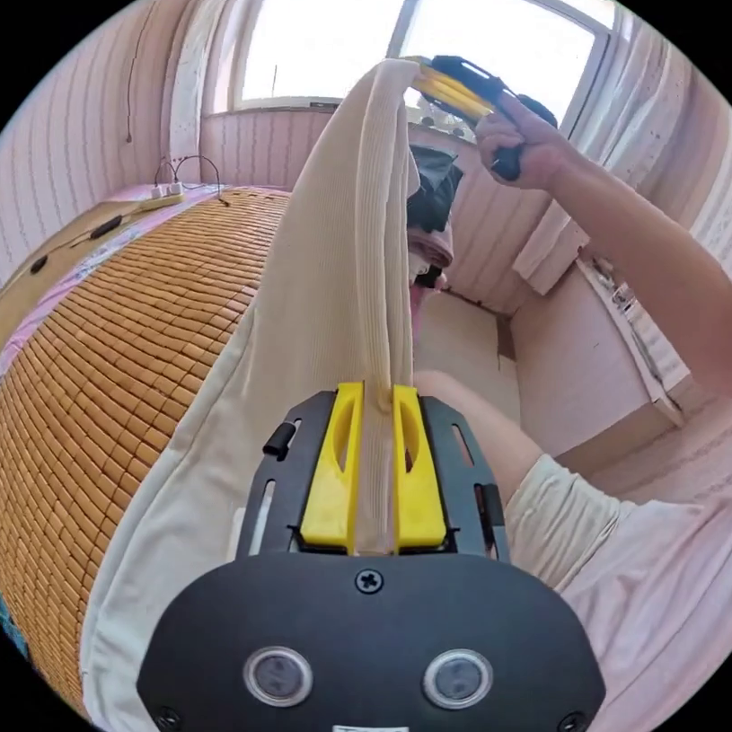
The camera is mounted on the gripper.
depth at pixel 537,456: 0.280 m
nearer of pixel 285,505 and pixel 542,281: pixel 285,505
pixel 304,533 camera distance: 0.058 m
estimated depth of pixel 575,468: 0.753 m
